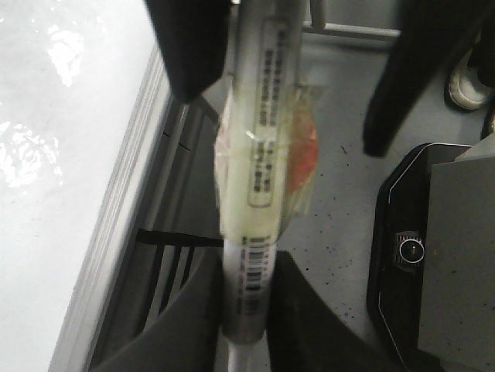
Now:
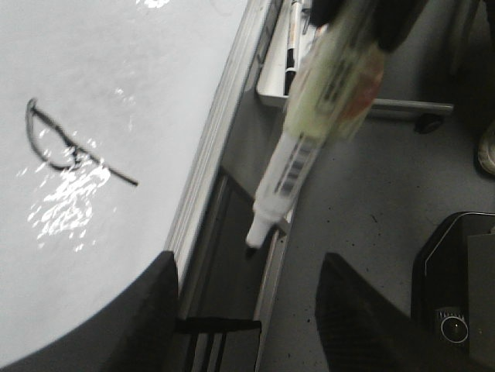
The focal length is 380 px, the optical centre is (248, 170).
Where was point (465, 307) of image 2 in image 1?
[424, 230]
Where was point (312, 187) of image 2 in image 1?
hidden
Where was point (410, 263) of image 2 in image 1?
[375, 192]
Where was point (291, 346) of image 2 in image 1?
hidden
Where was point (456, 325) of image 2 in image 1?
[414, 247]
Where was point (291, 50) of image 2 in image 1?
out of view
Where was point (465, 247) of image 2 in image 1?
[428, 175]
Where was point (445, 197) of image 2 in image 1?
[413, 129]
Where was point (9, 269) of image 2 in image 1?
out of view
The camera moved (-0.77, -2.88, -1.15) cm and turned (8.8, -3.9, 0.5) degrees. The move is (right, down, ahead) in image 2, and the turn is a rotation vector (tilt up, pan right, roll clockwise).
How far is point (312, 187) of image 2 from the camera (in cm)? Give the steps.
In image 1: hidden, so can't triangulate
Depth ~ 112.8 cm
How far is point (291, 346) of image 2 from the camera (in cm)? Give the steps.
In image 1: hidden, so can't triangulate
Depth ~ 97.9 cm
